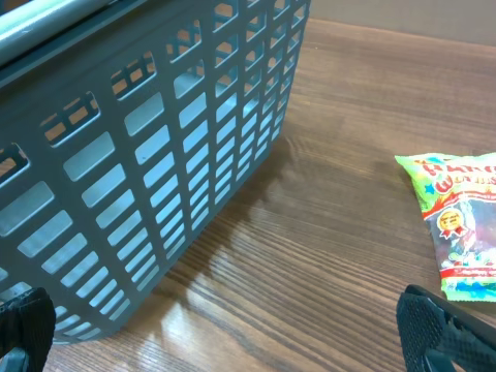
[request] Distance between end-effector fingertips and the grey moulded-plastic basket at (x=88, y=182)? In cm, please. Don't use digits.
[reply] ten centimetres
